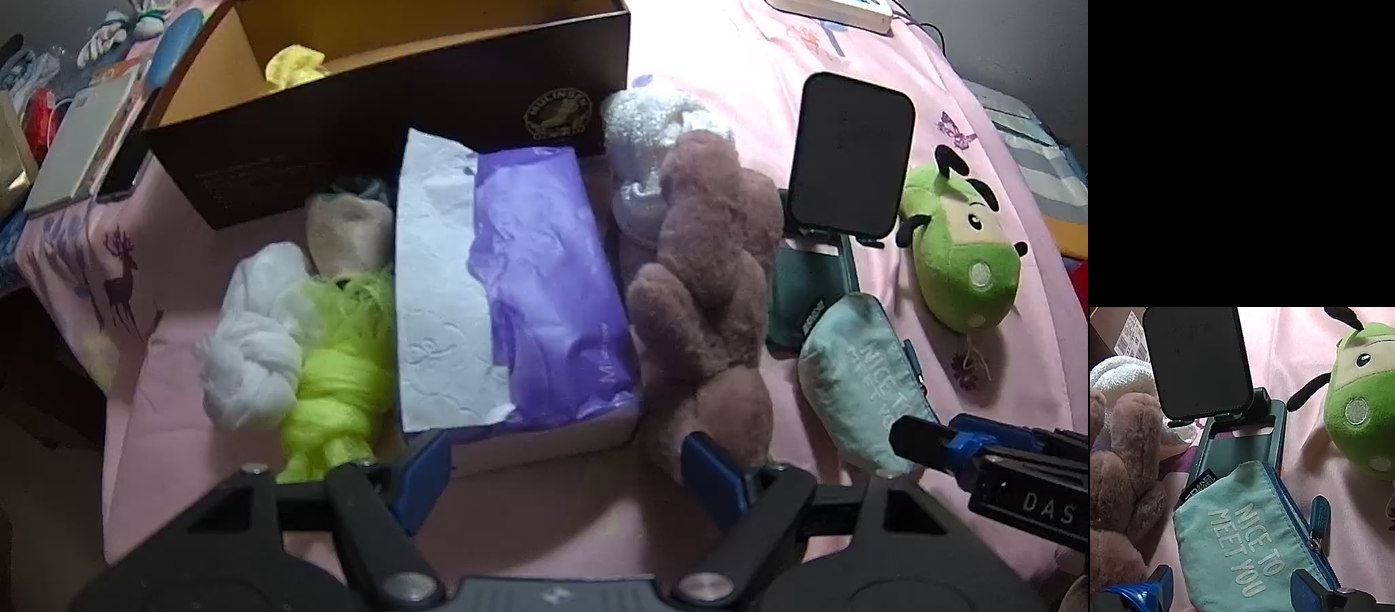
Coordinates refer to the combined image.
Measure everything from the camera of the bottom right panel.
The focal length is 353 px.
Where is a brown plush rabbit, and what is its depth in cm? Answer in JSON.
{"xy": [1101, 484], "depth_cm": 21.7}
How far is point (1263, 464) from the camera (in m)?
0.230
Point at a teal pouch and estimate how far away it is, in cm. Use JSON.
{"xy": [1246, 549], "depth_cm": 20.6}
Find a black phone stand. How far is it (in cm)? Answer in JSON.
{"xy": [1199, 352], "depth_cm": 21.4}
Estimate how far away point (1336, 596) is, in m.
0.094
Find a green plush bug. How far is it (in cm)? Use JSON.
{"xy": [1387, 408], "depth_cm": 16.4}
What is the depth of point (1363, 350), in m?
0.195
